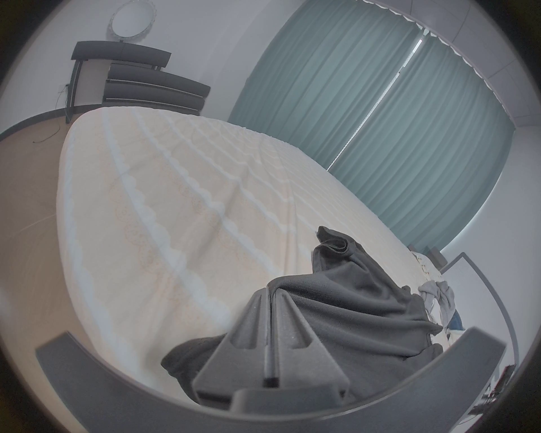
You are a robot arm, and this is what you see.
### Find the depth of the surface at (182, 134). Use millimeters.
272

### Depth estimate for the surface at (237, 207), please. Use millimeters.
199

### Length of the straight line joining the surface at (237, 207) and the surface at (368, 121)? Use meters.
1.705

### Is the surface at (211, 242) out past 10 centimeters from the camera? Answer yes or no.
Yes

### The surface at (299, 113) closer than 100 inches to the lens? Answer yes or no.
Yes

